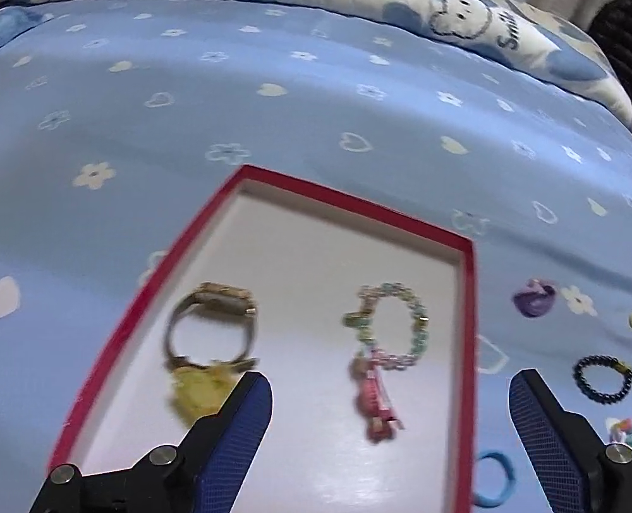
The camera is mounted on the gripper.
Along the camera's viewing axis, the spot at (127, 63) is 49.0 centimetres out.
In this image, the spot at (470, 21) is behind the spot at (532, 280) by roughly 46.8 centimetres.
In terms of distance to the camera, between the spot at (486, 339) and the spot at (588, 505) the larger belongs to the spot at (486, 339).
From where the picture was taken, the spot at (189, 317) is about 24.9 centimetres away.
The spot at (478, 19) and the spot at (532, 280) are 81.0 centimetres apart.
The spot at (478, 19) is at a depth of 79.8 centimetres.
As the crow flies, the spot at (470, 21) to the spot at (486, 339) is 88.0 centimetres.
